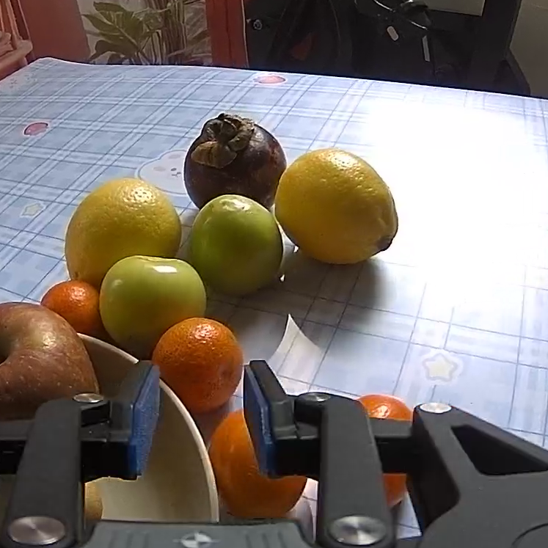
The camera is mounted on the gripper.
Would a block dropped immediately to the image-right of the red apple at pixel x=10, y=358 crowd the space between the red apple and the yellow lemon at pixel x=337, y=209? yes
If the image were mirrored left-to-right, which side would the yellow lemon be on relative to the red apple, right or left? left
